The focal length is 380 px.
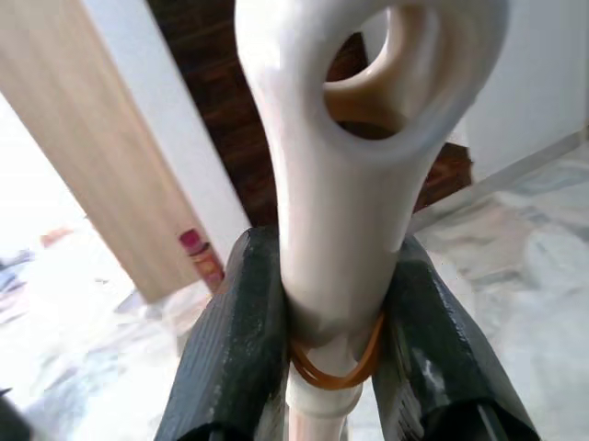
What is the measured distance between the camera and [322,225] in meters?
0.06

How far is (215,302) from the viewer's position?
2.54 inches

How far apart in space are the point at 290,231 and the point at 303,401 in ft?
0.17

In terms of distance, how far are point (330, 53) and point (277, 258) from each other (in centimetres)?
3.7

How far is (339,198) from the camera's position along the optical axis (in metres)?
0.06

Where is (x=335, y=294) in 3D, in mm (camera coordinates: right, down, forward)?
(6, 13, 64)

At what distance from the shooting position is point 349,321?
0.221ft

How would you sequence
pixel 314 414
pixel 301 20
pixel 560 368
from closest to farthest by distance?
pixel 301 20 < pixel 314 414 < pixel 560 368

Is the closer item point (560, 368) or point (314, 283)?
point (314, 283)

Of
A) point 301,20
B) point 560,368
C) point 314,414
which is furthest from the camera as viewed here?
point 560,368

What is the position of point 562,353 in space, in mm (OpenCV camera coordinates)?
(625, 318, 881)

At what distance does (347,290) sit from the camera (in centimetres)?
6.3

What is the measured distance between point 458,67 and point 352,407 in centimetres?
8.8

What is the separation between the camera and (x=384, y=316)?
0.07 m

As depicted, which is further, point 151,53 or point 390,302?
point 151,53

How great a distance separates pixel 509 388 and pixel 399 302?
0.82 inches

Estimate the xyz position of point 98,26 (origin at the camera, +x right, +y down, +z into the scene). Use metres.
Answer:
(-0.495, -0.480, 0.927)

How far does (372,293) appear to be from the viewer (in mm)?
65

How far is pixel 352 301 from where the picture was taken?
0.212 feet

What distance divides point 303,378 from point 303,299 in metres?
0.03

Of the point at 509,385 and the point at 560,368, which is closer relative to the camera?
the point at 509,385

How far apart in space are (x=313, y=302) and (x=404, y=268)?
19mm

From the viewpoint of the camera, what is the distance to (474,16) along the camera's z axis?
59 mm
